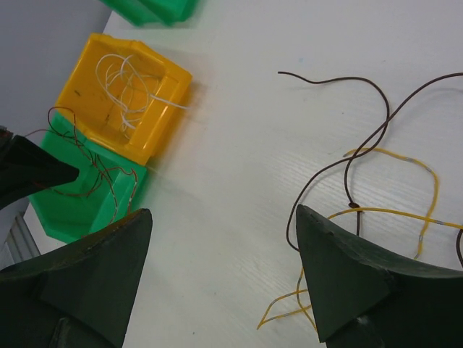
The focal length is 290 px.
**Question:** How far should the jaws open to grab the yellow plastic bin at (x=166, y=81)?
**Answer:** Maybe 11.8 cm.

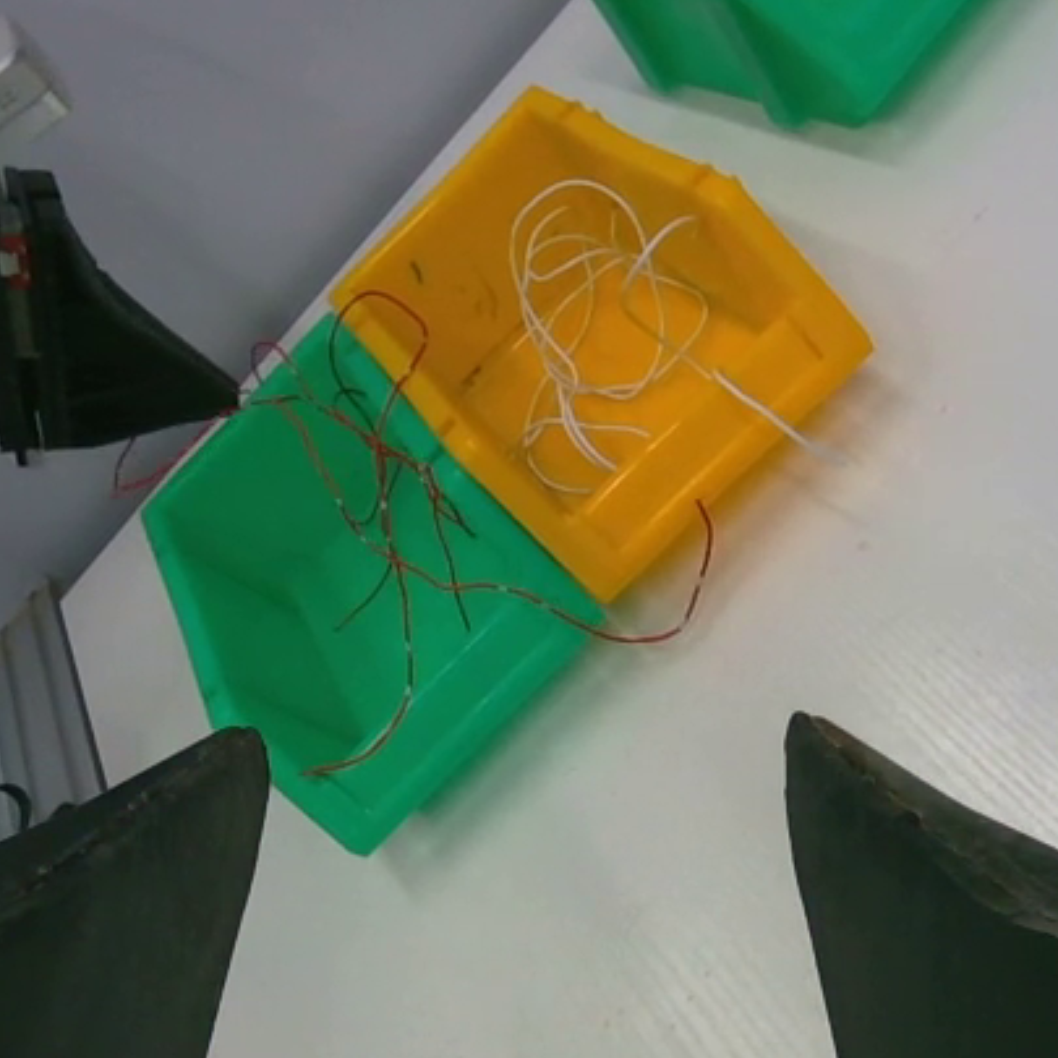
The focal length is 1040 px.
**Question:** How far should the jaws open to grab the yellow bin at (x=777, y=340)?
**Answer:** Maybe 12.0 cm.

